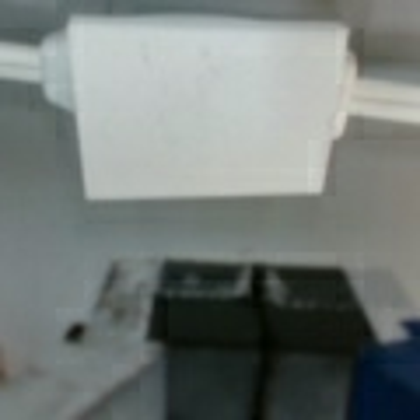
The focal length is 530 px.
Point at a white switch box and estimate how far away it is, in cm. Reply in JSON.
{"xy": [204, 106], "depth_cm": 8.9}
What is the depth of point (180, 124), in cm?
9.0
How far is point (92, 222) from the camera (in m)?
0.133
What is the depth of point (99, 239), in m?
0.135
